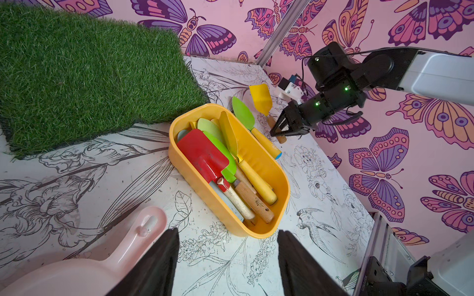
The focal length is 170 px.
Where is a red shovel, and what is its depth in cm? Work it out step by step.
Pixel: (208, 159)
Endpoints: (187, 134), (255, 216)
Apparent size = sqrt((255 - 187)^2 + (216 - 134)^2) = 107 px
Real size: about 18.4 cm
Distance = focal length * real size / apparent size = 170 * 18.4 / 107 = 29.2 cm
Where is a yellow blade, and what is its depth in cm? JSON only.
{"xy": [259, 90], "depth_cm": 51.2}
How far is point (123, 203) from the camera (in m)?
0.245
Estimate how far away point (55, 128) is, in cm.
23.4
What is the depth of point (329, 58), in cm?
33.4
